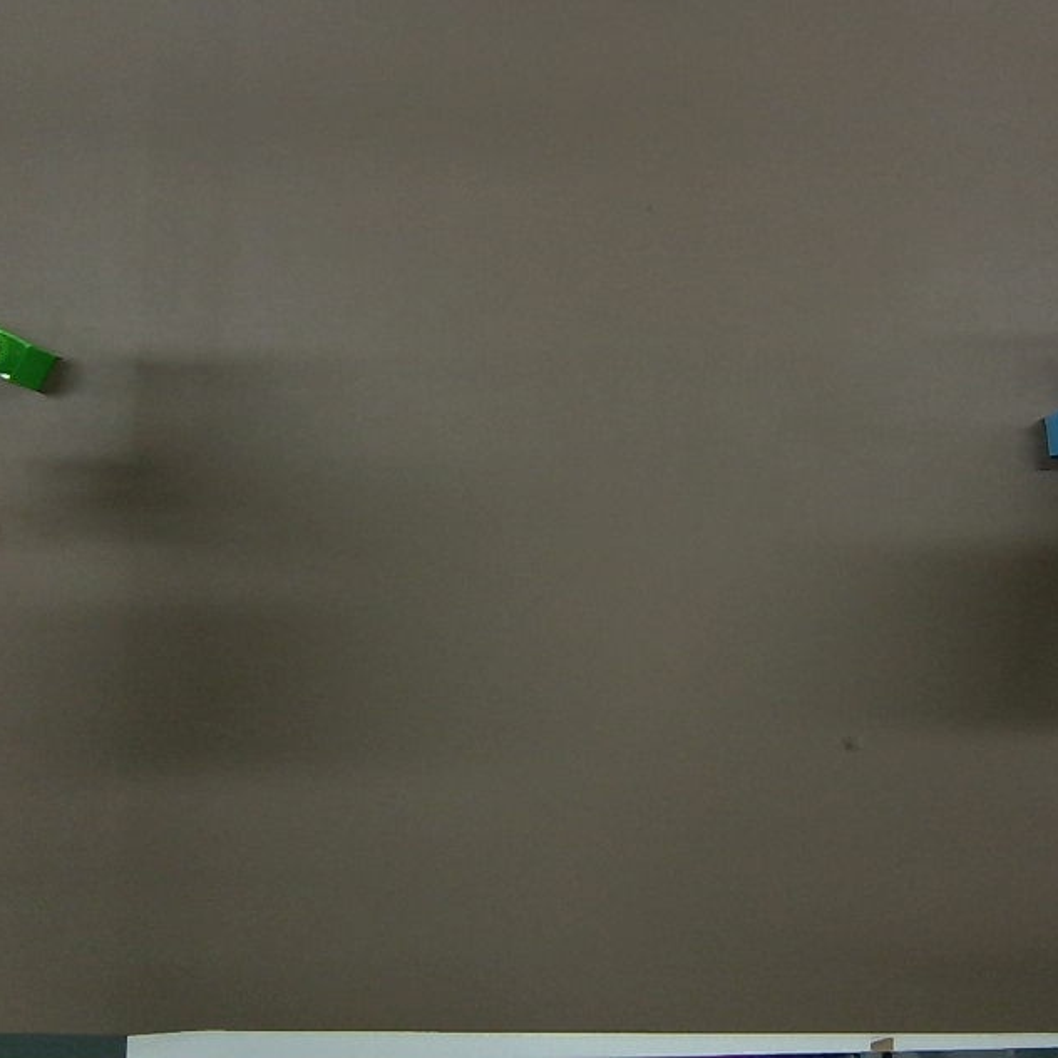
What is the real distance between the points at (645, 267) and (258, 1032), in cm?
62.1
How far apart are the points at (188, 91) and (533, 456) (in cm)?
39.2
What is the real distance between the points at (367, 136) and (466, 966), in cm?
62.0
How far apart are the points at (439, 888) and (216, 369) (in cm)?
41.8
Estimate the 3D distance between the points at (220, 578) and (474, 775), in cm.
23.8
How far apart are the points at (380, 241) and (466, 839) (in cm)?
45.0
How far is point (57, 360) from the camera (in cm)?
86.0
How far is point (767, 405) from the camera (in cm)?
86.1
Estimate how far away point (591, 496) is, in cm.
85.4
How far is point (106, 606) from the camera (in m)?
0.840
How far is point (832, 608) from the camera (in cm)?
84.4
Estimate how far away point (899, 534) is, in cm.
85.1
